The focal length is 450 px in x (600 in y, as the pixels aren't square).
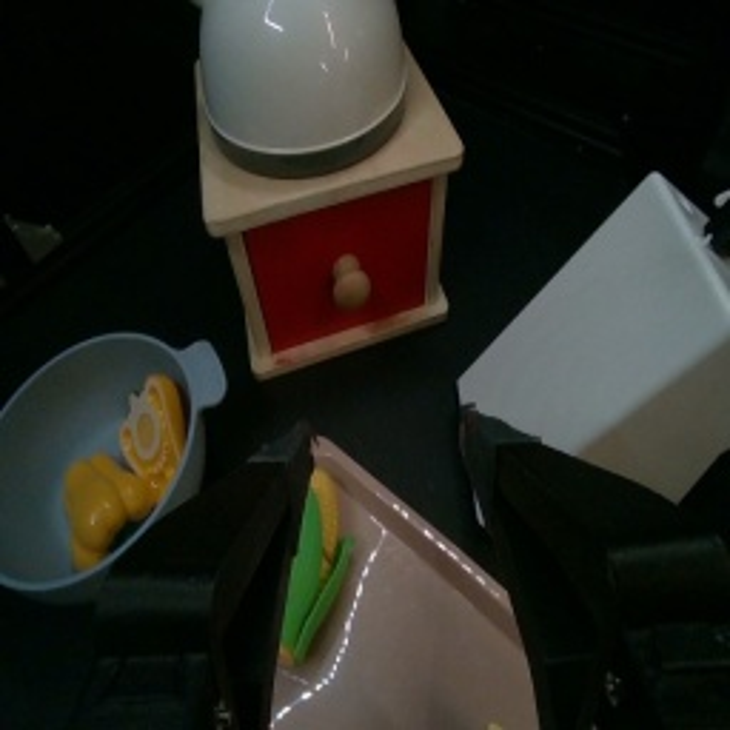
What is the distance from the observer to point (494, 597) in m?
0.230

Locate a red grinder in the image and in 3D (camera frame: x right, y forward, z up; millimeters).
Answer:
[329, 172], at (-20, 246, 81)

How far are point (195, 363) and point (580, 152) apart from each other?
14.95 inches

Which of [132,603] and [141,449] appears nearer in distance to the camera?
[132,603]

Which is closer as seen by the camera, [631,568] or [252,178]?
[631,568]

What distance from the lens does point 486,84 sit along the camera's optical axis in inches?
18.38

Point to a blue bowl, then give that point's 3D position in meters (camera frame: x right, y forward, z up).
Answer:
[115,457], at (-0.160, 0.283, -0.043)

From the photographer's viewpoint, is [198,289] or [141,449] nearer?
[141,449]

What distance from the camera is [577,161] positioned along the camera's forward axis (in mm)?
420

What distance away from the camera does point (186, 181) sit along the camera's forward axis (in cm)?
43.8

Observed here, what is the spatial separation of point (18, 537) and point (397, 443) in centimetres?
21.8

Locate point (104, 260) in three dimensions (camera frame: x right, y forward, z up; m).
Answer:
(-0.229, 0.388, 0.070)

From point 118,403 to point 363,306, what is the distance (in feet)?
0.550

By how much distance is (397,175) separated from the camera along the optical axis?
0.249 metres

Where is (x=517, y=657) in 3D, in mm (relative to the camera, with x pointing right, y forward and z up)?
(77, 226, -110)

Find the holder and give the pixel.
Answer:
(614, 329)

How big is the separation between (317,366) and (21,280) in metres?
0.256

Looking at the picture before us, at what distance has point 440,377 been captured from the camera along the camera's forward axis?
0.311 metres

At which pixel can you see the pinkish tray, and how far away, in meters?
(429, 614), 0.238 meters

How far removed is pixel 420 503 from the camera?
270 mm

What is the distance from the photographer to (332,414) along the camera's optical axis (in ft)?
0.990
